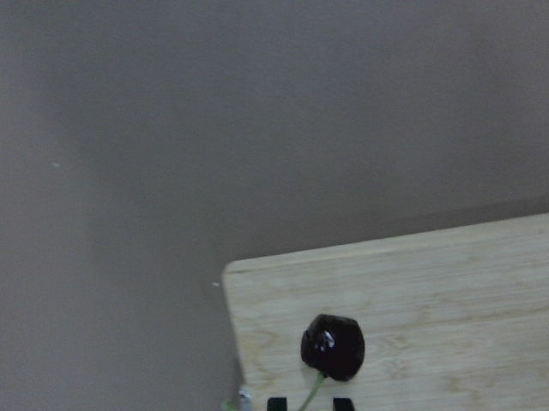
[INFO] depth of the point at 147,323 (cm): 21.1
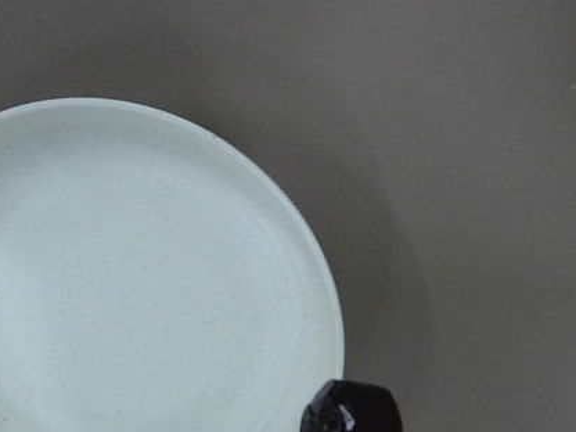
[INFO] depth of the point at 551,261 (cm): 27.5
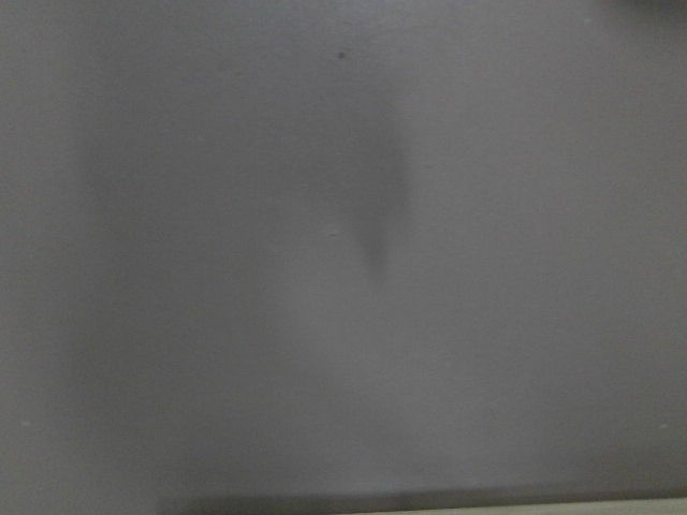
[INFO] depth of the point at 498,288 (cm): 28.1
